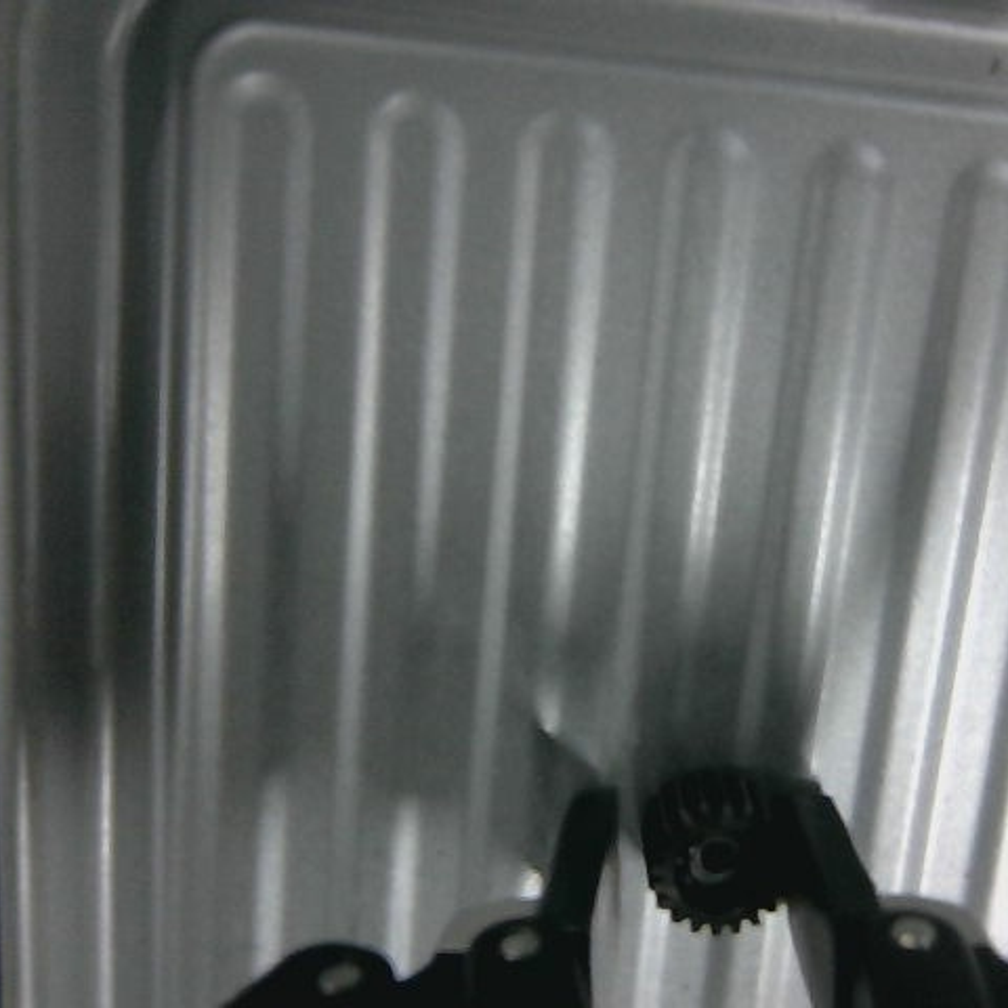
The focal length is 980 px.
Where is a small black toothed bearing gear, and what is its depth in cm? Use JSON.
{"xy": [708, 838], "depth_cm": 14.3}
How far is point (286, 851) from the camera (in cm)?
15.0
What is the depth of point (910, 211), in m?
0.14
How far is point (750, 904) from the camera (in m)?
0.15
